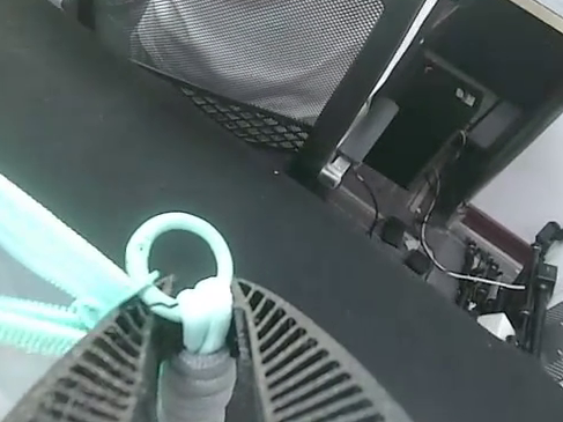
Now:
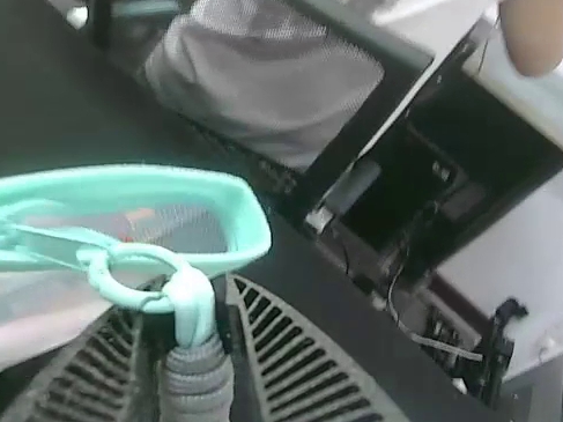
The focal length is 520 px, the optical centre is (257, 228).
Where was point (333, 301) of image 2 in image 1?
[351, 261]
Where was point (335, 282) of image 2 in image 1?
[352, 241]
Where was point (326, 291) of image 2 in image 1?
[343, 252]
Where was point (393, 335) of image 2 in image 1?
[418, 290]
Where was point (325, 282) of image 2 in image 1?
[341, 243]
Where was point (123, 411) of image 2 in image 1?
on the gripper
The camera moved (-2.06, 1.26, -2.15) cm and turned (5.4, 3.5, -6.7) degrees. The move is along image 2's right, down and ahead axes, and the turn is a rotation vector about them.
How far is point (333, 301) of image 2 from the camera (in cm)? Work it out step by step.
Same point in image 1: (351, 261)
Lens distortion: small
With the camera's turn undone = (351, 261) rotated by (-5.4, -3.5, 6.7) degrees = (312, 319)
Parallax in x = 312 − 333 = -21 px
Pixels from centre = 312 − 257 = 55 px
Depth = (focal length × move right − pixels from centre × move ahead) / parallax = (520 × (-2.06) − 55 × (-2.15)) / (-21) = (-1071.2 − (-118.25)) / (-21) = -952.95 / (-21) = 45.4 cm
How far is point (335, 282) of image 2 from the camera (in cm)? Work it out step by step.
Same point in image 1: (352, 241)
Lens distortion: small
With the camera's turn undone = (352, 241) rotated by (-5.4, -3.5, 6.7) degrees = (315, 299)
Parallax in x = 315 − 335 = -20 px
Pixels from centre = 315 − 257 = 58 px
Depth = (focal length × move right − pixels from centre × move ahead) / parallax = (520 × (-2.06) − 58 × (-2.15)) / (-20) = (-1071.2 − (-124.7)) / (-20) = -946.5 / (-20) = 47.3 cm
